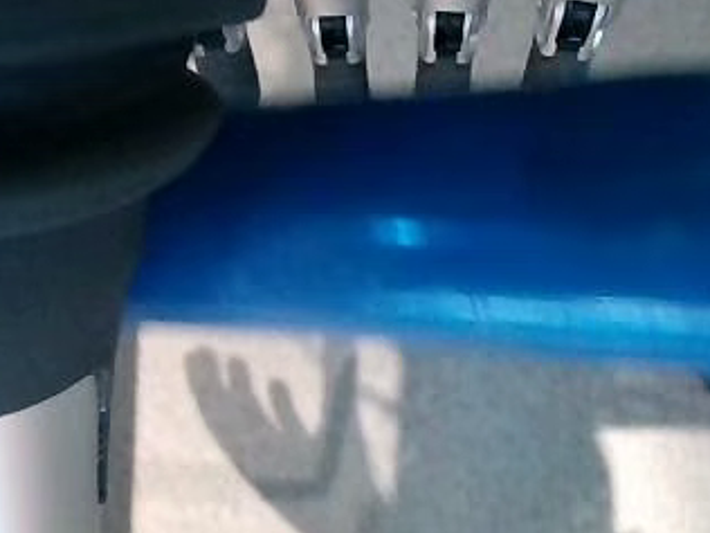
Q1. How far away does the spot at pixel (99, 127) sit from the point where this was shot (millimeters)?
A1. Approximately 62 mm.

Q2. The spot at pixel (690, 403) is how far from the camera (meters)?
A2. It's roughly 0.390 m from the lens.

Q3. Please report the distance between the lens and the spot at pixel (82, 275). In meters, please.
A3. It's 0.072 m away.

